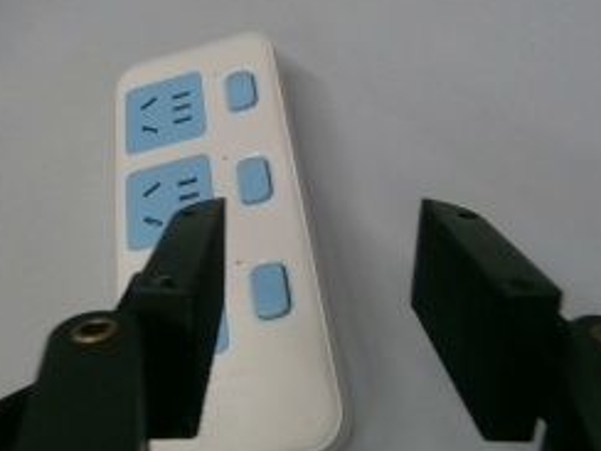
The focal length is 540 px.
Range to the point at (28,166) (cm)?
25.6
Estimate the camera's range to the white blue-socketed plastic power strip located at (269,240). (in cm)
18.2
Next: the point at (466,107) or the point at (77,373), which is closer to the camera?
point at (77,373)
What is the Euclidean distance between the point at (181,171) and the white blue-socketed plastic power strip located at (269,240) (cm)?
4.7
Measure the point at (466,107) to the point at (235,269), straight line. (in cm)
11.8
How far is the point at (479,321) to the point at (28,166) (cm)?
24.2
